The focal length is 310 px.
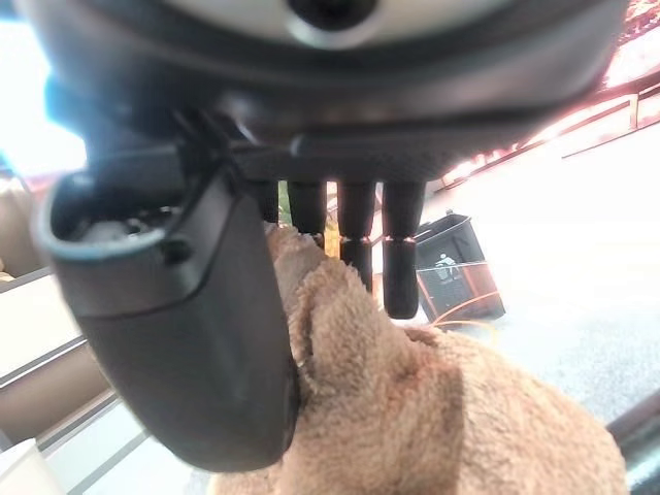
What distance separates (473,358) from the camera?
78mm

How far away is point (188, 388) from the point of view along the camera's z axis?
5.2cm

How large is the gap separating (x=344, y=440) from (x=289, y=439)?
0.041 ft

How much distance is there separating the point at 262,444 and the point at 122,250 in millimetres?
46

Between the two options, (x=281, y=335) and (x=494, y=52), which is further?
(x=281, y=335)

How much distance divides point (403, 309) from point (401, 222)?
0.126 feet

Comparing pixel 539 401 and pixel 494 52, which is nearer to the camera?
pixel 494 52

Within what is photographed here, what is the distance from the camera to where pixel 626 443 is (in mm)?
147

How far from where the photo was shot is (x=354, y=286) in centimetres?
7.3

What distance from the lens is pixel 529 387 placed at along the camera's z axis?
0.077m

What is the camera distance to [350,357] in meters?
0.069

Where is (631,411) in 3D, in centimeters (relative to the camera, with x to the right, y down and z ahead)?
(15.9, 8.1, 16.2)

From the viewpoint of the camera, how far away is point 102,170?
0.155ft

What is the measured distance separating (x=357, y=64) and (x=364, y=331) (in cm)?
5.1

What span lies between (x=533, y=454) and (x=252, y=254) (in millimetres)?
75

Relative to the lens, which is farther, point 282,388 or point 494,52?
point 282,388

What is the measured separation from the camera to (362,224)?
0.444 feet

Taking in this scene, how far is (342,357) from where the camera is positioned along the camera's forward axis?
69 mm

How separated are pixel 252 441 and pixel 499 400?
0.056 m

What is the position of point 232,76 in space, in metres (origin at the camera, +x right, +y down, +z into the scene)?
(-0.013, -0.025, 0.043)

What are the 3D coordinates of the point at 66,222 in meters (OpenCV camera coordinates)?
(-0.039, -0.005, 0.047)
